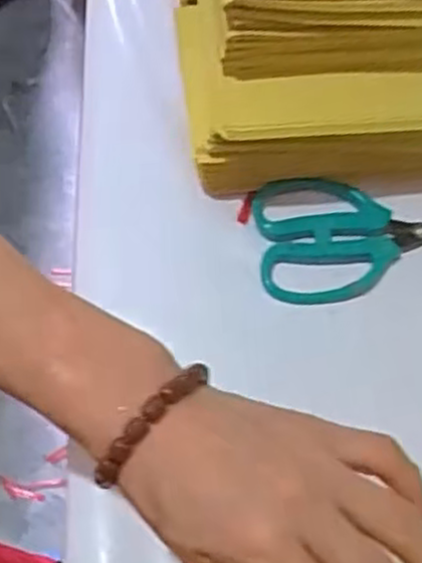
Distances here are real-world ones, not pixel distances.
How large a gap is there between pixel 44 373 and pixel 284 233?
0.744ft

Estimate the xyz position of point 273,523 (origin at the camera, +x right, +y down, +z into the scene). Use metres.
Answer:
(0.021, 0.081, 0.250)

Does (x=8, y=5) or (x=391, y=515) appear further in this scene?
(x=8, y=5)

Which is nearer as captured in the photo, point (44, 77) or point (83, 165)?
point (83, 165)

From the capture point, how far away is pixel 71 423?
0.934 feet

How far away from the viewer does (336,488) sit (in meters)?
0.267

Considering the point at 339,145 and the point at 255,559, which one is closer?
the point at 255,559

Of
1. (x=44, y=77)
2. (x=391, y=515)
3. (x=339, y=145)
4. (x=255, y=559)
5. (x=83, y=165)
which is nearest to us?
(x=255, y=559)

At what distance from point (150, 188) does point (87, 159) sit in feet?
0.209

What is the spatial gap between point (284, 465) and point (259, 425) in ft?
0.067

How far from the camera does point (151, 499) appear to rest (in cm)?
27.2

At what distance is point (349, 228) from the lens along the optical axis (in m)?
0.474

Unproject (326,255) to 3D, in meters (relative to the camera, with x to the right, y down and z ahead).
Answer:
(0.070, -0.015, 0.469)

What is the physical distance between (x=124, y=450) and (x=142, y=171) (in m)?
0.500

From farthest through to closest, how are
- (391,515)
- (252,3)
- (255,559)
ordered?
(252,3)
(391,515)
(255,559)

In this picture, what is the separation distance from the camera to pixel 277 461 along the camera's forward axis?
10.51 inches

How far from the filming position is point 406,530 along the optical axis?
272mm

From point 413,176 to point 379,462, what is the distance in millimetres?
266

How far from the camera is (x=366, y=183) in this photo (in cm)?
50.1

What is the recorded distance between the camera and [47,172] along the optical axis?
183.8cm

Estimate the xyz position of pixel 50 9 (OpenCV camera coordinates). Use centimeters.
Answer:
(-38.1, -64.0, 189.7)

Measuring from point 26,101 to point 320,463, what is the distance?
5.504ft

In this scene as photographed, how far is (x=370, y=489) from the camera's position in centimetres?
27.4
